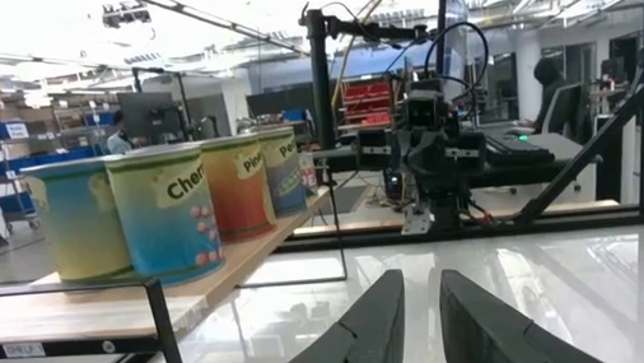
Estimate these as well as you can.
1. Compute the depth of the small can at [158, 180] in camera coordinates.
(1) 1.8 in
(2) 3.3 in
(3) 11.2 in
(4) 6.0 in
(3)
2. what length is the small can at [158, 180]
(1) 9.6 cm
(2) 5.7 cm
(1)
